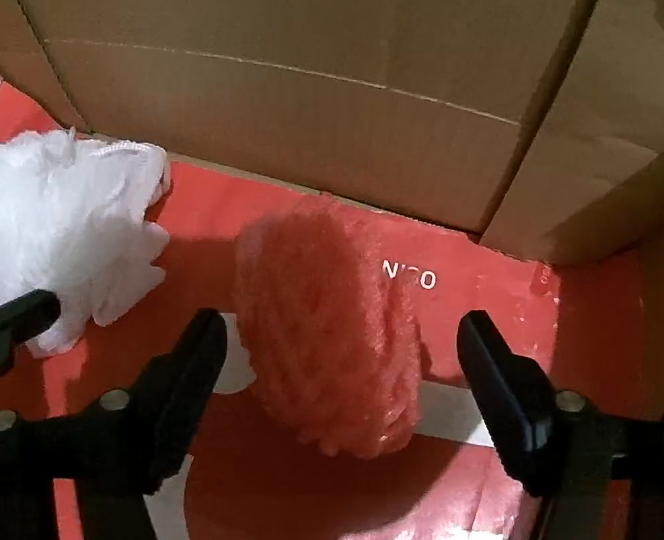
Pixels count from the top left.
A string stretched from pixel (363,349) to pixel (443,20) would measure 88 millimeters.
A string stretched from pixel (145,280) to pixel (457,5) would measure 141 millimeters.
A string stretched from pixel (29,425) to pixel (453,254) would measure 157 millimeters.
